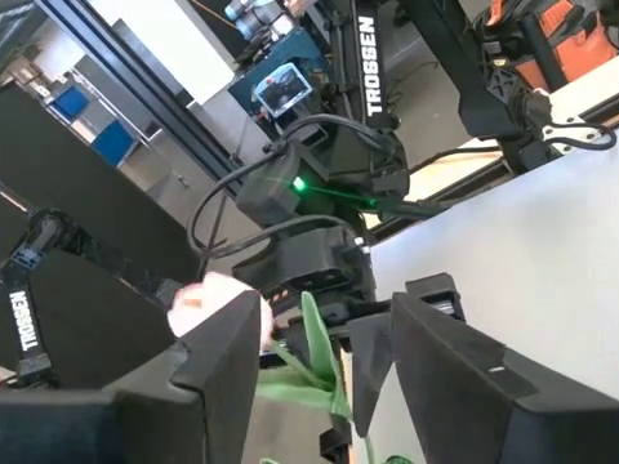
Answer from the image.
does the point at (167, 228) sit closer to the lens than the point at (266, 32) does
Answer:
No.
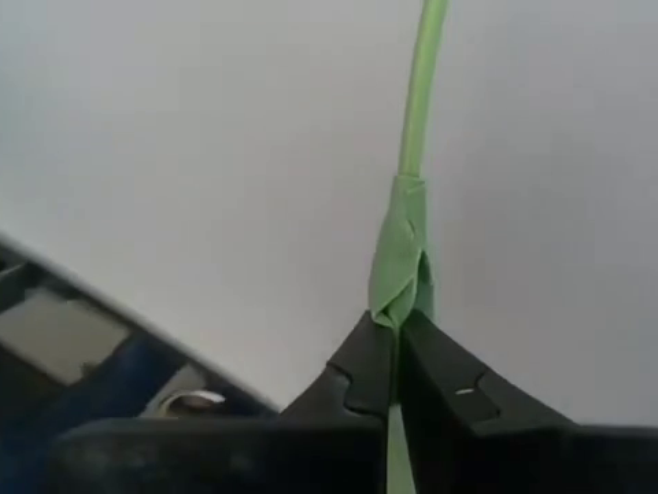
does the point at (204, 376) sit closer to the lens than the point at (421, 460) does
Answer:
No.
